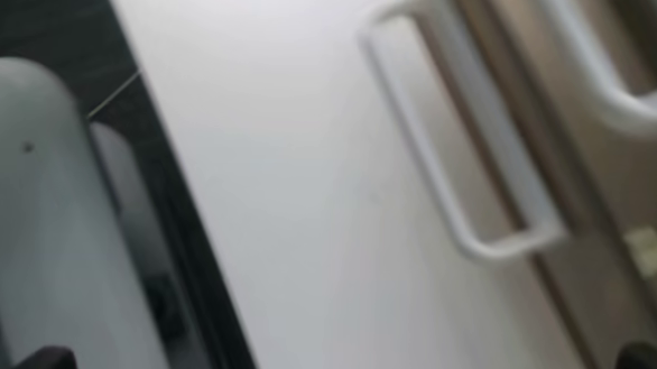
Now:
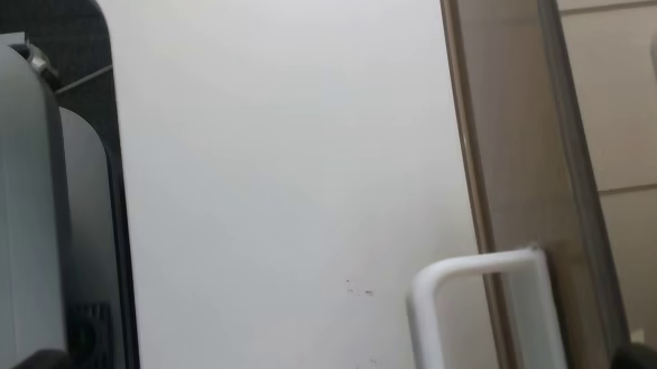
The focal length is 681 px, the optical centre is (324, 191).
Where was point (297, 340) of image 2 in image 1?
[315, 181]
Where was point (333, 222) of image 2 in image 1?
[320, 86]
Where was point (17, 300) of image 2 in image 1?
[89, 257]
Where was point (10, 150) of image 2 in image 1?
[53, 141]
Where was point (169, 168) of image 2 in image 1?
[183, 78]
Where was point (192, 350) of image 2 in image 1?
[236, 209]
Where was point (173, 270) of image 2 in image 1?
[205, 154]
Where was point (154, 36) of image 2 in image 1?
out of view
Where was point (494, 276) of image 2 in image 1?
[424, 27]
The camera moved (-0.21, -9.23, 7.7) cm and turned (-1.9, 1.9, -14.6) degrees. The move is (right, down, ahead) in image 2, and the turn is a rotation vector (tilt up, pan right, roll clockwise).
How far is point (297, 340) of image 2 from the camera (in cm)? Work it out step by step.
Match in image 1: (315, 181)
Lens distortion: small
Corrected for the turn = (315, 181) rotated by (1.9, -1.9, 14.6) degrees = (298, 154)
Parallax in y = 154 - 340 = -186 px
Pixels from centre = 154 - 191 = -37 px
Depth = (focal length * move down - pixels from centre * move ahead) / parallax = (681 * (-9.23) - (-37) * 7.7) / (-186) = (-6285.63 - (-284.9)) / (-186) = -6000.73 / (-186) = 32.3 cm
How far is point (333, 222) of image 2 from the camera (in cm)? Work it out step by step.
Match in image 1: (320, 86)
Lens distortion: small
Corrected for the turn = (320, 86) rotated by (1.9, -1.9, 14.6) degrees = (327, 63)
Parallax in y = 63 - 222 = -159 px
Pixels from centre = 63 - 191 = -128 px
Depth = (focal length * move down - pixels from centre * move ahead) / parallax = (681 * (-9.23) - (-128) * 7.7) / (-159) = (-6285.63 - (-985.6)) / (-159) = -5300.03 / (-159) = 33.3 cm
